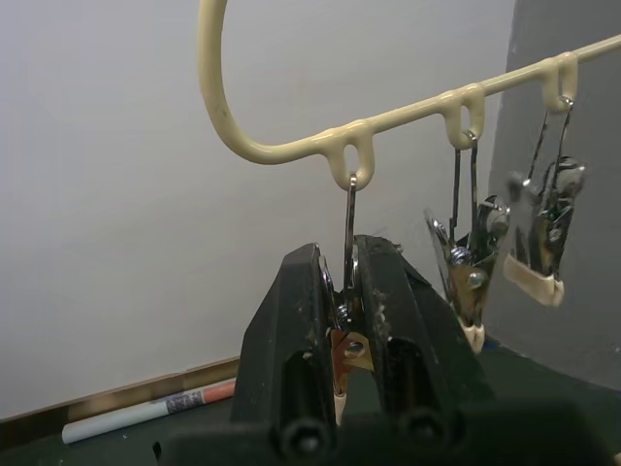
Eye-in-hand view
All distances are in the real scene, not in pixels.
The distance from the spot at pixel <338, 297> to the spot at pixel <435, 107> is 8 cm.
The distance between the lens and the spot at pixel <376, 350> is 7 cm.
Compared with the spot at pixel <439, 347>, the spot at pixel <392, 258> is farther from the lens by 2 cm.
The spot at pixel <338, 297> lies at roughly 10 cm from the camera.
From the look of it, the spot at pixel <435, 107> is 13 cm from the camera.
